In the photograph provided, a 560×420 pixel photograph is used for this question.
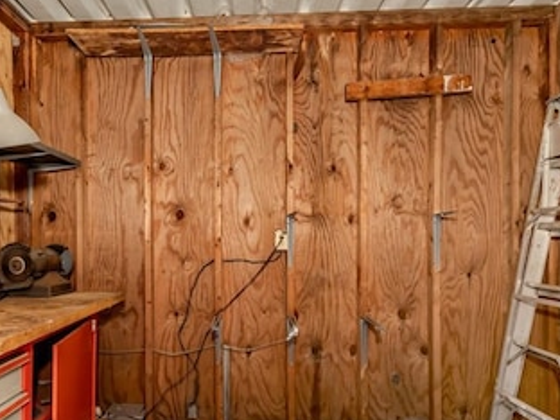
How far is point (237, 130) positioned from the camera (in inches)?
103

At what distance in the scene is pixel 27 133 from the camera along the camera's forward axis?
56.9 inches

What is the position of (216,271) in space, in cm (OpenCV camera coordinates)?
(-42, 40, 248)

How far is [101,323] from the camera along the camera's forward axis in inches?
97.4

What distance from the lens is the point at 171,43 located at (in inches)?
97.3

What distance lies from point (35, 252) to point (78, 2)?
1.46 m

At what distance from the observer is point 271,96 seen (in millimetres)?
2661

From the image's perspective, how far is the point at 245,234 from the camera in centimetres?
257

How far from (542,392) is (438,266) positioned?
3.13 feet

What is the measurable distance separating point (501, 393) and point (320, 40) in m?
2.35

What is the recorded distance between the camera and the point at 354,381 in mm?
2549

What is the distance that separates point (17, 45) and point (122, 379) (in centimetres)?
225

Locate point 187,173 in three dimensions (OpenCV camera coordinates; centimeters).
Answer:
(-62, -22, 258)

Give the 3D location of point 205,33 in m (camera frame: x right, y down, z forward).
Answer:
(-0.46, -0.99, 2.39)

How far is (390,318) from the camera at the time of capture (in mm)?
2609

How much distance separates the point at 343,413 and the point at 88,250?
1.93 metres

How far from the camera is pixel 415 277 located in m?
2.63

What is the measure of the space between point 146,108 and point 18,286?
1296mm
